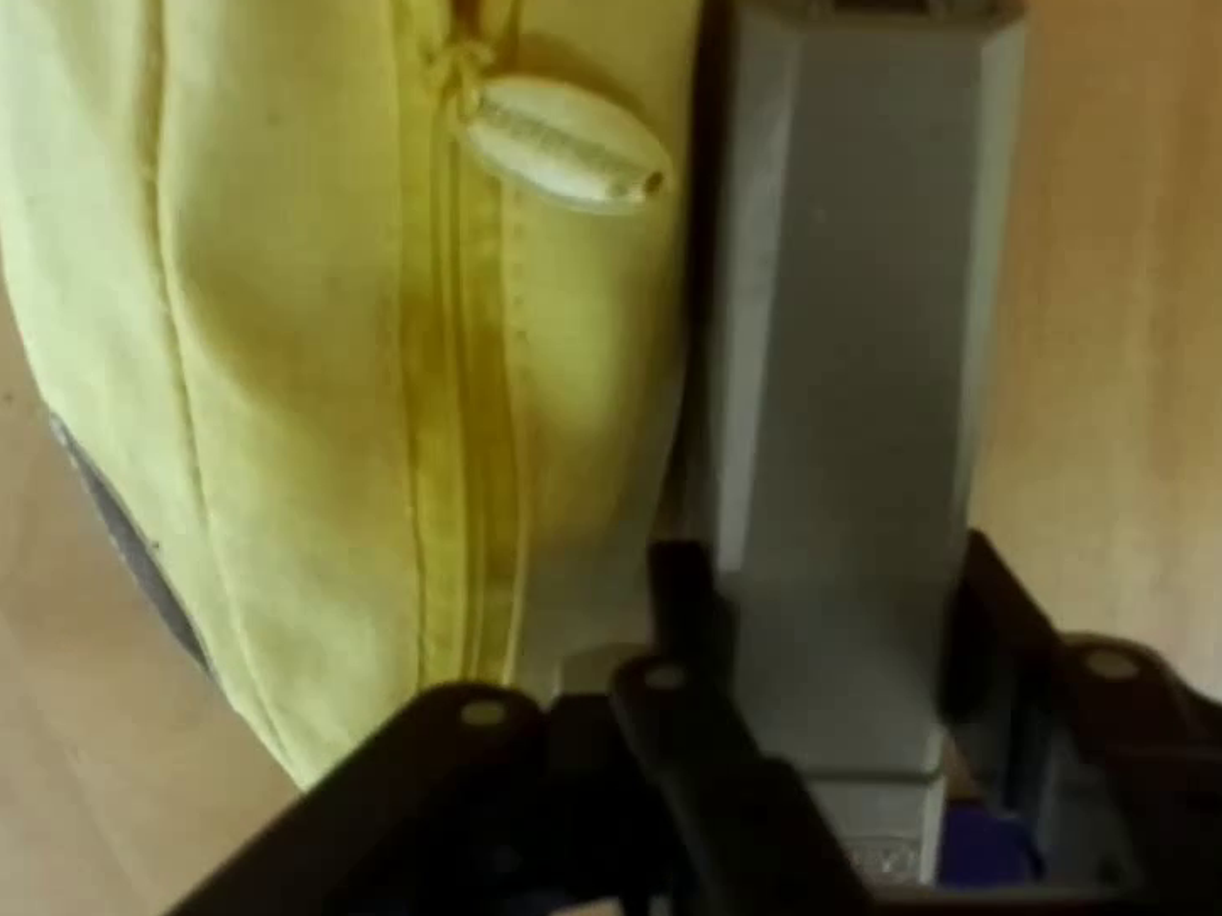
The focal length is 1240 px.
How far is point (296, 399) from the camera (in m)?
0.141
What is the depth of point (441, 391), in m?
0.143
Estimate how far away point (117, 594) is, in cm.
22.4
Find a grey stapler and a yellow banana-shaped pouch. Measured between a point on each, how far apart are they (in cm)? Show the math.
Grey stapler: at (864, 354), depth ≈ 13.8 cm
Yellow banana-shaped pouch: at (303, 284), depth ≈ 13.4 cm
Gap in the image plane ≈ 6.2 cm
Depth gap = 13.8 - 13.4 = 0.4 cm
Distance = √(gap in the image plane² + depth gap²) = √(6.2² + 0.4²) = 6.2 cm
